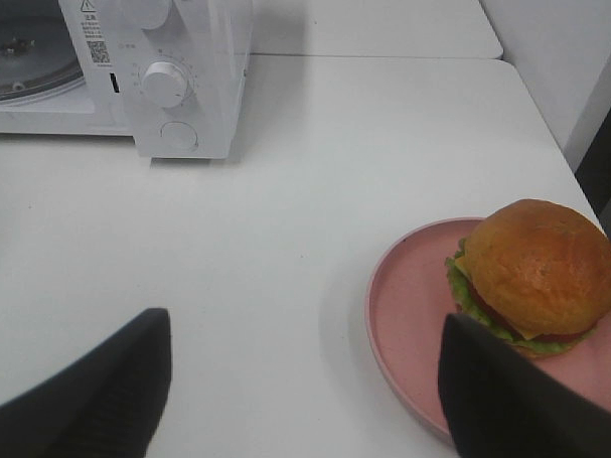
- Could you estimate how far pixel [142, 44] is from the camera? Use a full sentence.
- Pixel [142, 44] appears at a camera distance of 40.8 centimeters.
- Work out how much farther pixel [399, 231] lies from the camera than pixel [535, 418] does. Use a full sentence.
- The extra depth of pixel [399, 231] over pixel [535, 418] is 36.5 centimeters.
- Estimate depth: pixel [177, 335]. Use a full sentence.
- From the viewpoint of this photo, pixel [177, 335] is 38.5 centimeters away.
- Do you think pixel [272, 439] or pixel [126, 261] is closer to the camera? Use a full sentence.
- Between pixel [272, 439] and pixel [126, 261], the one that comes first in depth is pixel [272, 439].
- How far is pixel [419, 292] from where the picture was taken? Use a full sentence.
- Along the camera's viewing axis, pixel [419, 292] is 40.6 centimeters out.
- Distance, pixel [419, 292] to pixel [142, 44]? Use a full sentence.
- From pixel [419, 292] to pixel [142, 44] it is 30.0 centimeters.
